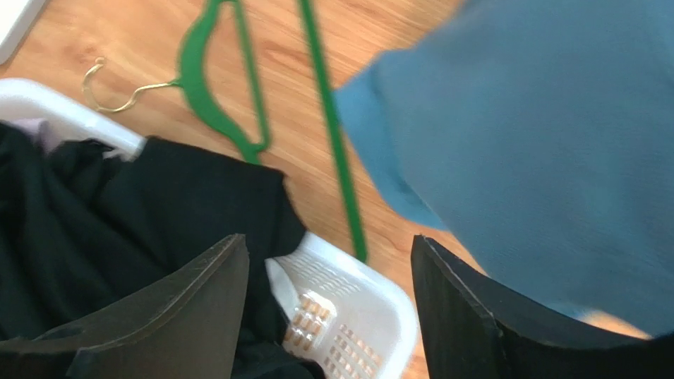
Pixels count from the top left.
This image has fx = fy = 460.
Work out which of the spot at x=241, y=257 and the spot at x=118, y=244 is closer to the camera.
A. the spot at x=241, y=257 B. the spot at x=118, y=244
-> A. the spot at x=241, y=257
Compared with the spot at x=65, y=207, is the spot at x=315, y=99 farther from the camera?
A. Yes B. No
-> A. Yes
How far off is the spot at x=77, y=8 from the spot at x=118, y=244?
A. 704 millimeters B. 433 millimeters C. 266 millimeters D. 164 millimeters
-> C. 266 millimeters
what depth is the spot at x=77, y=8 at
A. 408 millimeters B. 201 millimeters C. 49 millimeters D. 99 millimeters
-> A. 408 millimeters
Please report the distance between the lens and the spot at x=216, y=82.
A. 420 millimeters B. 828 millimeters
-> A. 420 millimeters
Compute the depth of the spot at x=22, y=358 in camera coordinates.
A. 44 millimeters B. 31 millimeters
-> A. 44 millimeters
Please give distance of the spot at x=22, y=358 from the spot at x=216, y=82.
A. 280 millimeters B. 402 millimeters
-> B. 402 millimeters
